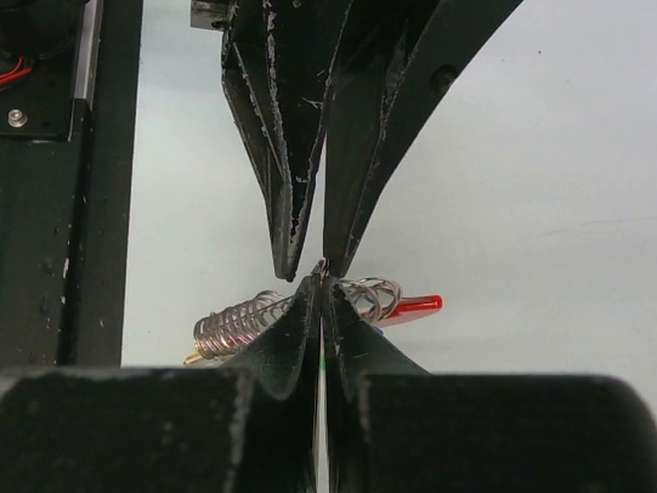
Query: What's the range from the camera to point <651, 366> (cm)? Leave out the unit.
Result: 43.9
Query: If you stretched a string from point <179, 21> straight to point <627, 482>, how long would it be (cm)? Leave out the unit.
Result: 50.9
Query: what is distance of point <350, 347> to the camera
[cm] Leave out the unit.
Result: 8.9
